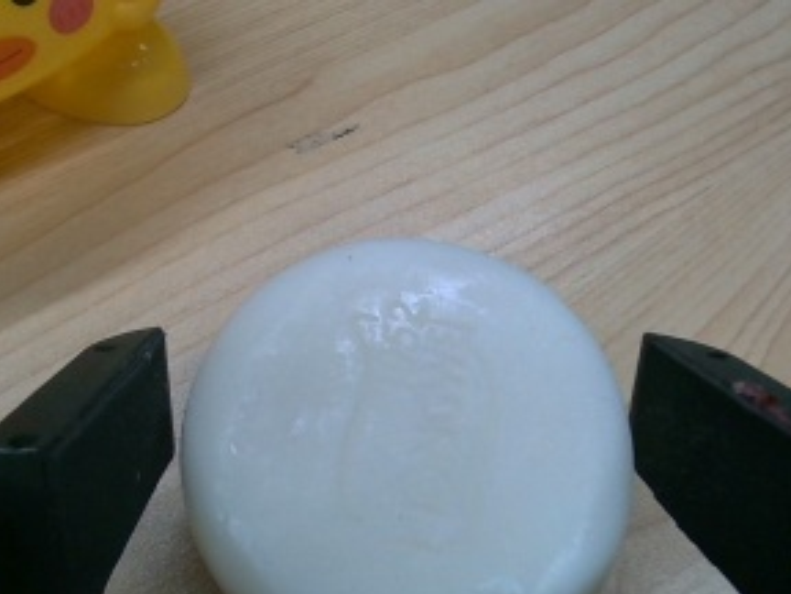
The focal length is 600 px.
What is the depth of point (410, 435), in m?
0.071
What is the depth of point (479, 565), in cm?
6.6
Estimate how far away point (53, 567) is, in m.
0.064
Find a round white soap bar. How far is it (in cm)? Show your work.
Location: (407, 446)
Edge pixels: (182, 449), (630, 449)
Size in the image = 630 - 182 = 448 px
Physical size ≈ 5.5 cm
Distance = focal length × physical size / size in the image = 600 × 5.5 / 448 = 7.4 cm
